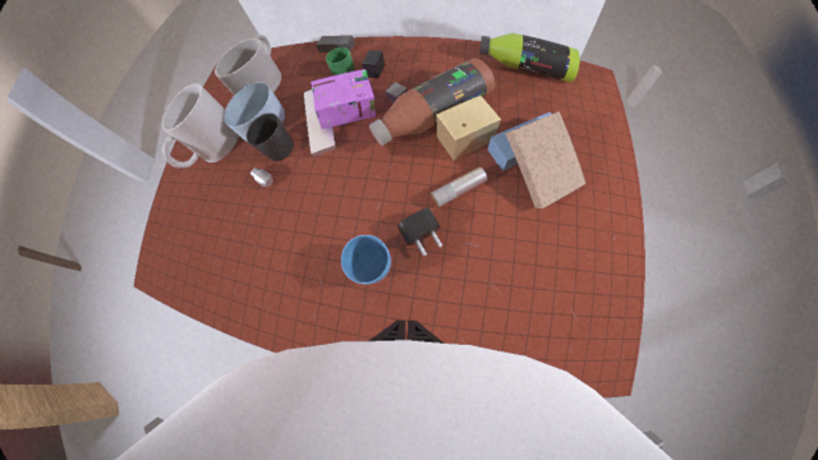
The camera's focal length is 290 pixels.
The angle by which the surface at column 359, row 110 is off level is 90 degrees.
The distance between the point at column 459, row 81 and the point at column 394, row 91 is 9.1 centimeters.
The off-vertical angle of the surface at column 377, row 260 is 89 degrees.
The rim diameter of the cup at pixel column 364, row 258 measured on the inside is 4.7 centimeters.
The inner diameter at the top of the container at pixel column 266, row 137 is 4.9 centimeters.
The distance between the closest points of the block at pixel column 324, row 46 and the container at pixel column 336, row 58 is 2.6 centimeters.
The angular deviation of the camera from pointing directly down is 16 degrees.
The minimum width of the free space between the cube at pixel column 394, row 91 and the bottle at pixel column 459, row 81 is 1.5 centimeters.
